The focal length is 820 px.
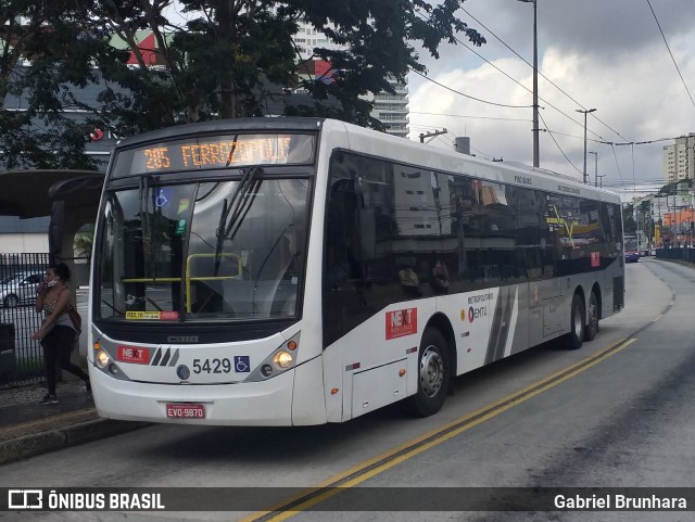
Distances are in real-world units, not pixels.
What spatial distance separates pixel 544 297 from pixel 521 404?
3.94m

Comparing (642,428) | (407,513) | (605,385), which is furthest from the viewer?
(605,385)

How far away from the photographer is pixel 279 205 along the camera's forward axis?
7.49 metres

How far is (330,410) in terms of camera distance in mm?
7434

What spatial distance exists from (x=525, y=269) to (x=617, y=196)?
24.8 feet

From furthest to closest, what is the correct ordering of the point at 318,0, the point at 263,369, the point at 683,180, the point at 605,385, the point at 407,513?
the point at 683,180
the point at 318,0
the point at 605,385
the point at 263,369
the point at 407,513

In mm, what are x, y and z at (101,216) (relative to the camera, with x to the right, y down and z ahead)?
(-2481, -449, 8227)

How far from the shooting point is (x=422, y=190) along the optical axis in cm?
963

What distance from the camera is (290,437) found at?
873 cm

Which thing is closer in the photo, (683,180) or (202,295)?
(202,295)

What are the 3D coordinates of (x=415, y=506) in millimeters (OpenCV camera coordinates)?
(515, 1862, 6188)

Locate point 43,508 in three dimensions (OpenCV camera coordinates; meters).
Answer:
(-2.43, 1.98, 6.54)

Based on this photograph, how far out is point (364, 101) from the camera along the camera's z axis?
51.9 feet

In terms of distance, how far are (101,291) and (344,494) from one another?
10.8 feet

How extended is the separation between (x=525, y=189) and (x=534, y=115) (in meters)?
15.8

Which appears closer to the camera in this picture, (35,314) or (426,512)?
(426,512)

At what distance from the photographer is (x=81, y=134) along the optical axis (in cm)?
1402

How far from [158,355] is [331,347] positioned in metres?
1.61

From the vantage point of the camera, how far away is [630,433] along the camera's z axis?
8484 millimetres

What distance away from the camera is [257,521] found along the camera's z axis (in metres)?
5.92

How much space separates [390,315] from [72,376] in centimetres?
612

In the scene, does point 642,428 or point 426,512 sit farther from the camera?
point 642,428

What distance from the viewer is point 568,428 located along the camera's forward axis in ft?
28.8
